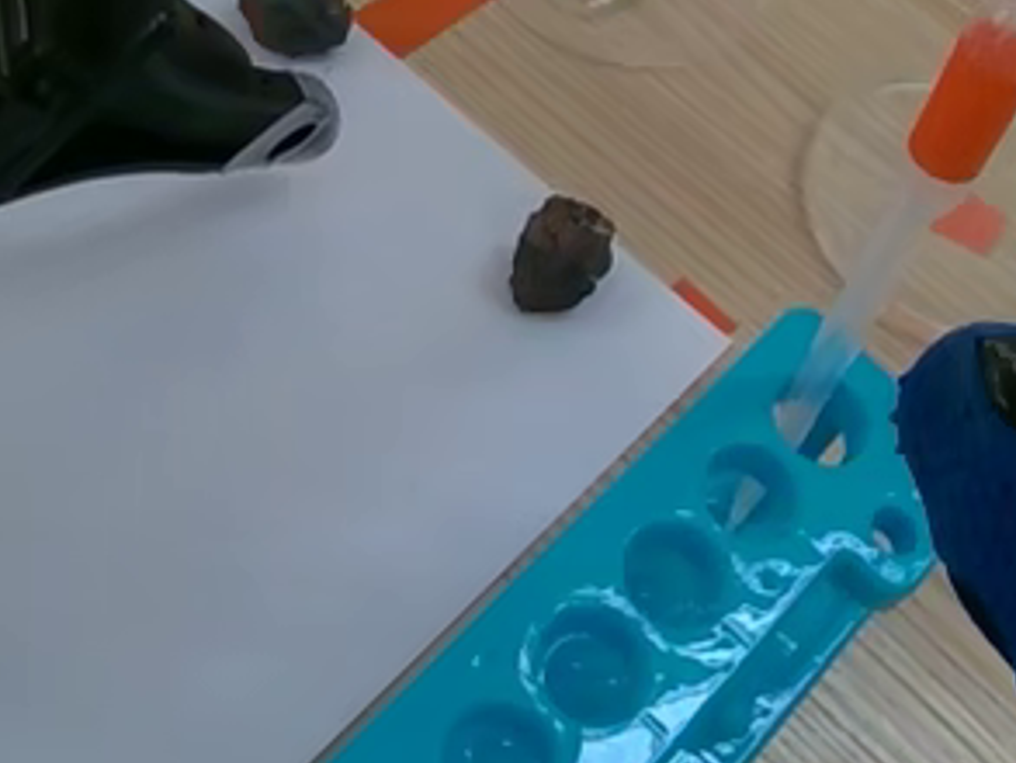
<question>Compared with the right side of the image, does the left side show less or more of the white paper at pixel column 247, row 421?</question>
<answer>more</answer>
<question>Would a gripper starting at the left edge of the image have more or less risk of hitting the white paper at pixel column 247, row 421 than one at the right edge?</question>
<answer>more</answer>
